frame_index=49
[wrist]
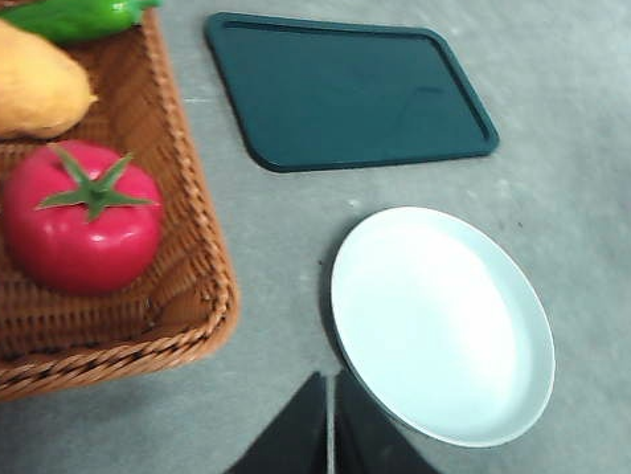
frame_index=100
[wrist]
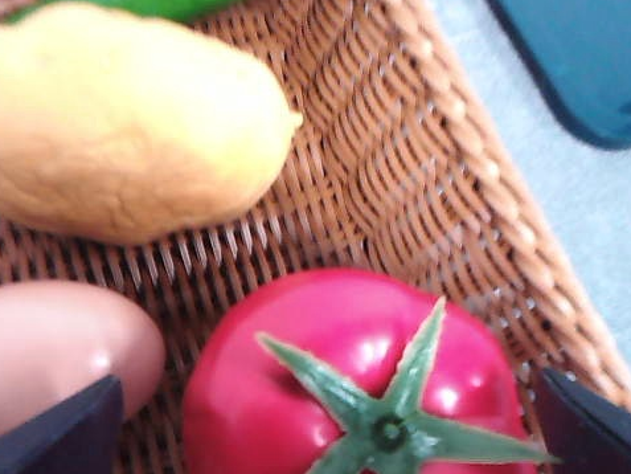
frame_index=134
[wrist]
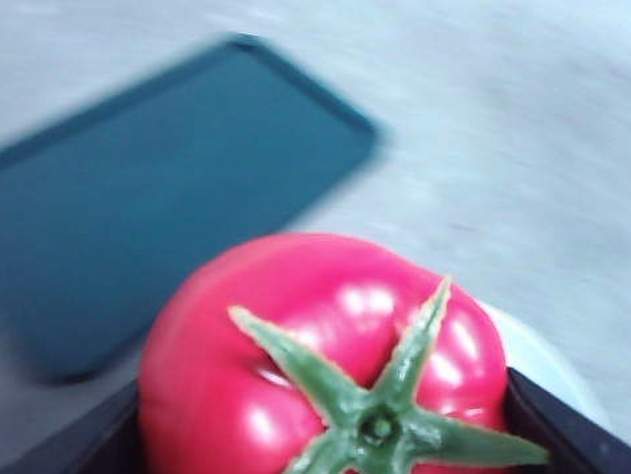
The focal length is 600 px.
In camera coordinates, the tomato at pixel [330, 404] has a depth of one hundred two millimetres.
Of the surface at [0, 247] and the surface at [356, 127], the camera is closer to the surface at [0, 247].
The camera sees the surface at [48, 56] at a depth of four hundred fifty millimetres.
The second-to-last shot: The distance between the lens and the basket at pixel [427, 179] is one hundred eighty-one millimetres.
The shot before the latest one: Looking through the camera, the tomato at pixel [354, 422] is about one hundred eighteen millimetres away.
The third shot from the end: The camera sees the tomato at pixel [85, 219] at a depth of three hundred two millimetres.
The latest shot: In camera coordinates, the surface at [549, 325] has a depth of three hundred sixty-two millimetres.
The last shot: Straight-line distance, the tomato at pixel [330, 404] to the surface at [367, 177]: three hundred twenty-five millimetres.
